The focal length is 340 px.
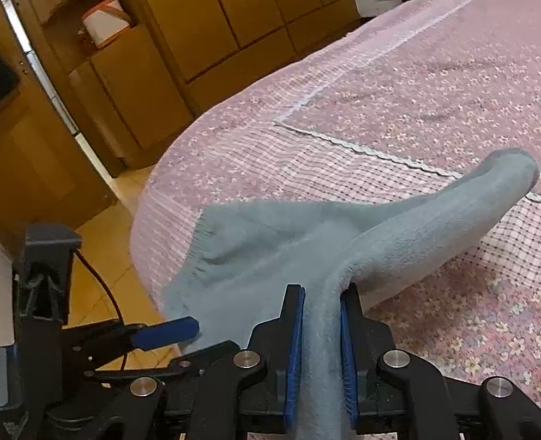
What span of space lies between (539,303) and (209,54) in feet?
6.17

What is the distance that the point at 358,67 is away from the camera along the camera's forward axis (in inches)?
18.59

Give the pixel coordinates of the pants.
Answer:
[322, 255]

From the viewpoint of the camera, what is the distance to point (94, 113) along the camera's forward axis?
1671mm

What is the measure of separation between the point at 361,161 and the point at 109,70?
167.4 cm

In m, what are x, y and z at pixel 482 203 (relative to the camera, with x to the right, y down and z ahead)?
(0.088, -0.006, 0.120)

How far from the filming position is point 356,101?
40.3 centimetres

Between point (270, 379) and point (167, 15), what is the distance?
1.83 meters

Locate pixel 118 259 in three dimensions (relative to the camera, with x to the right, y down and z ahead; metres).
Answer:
(-0.693, 0.180, 1.396)

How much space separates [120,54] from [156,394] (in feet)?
5.99

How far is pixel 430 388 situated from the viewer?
0.211 ft

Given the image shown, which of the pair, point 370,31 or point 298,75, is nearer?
point 298,75

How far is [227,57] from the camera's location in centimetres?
175.5

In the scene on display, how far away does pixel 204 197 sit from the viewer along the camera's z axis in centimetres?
40.5

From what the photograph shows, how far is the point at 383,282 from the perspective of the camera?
12.0cm

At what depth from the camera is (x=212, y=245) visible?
328 mm

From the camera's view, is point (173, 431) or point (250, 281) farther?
point (250, 281)

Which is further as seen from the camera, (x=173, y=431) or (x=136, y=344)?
(x=136, y=344)
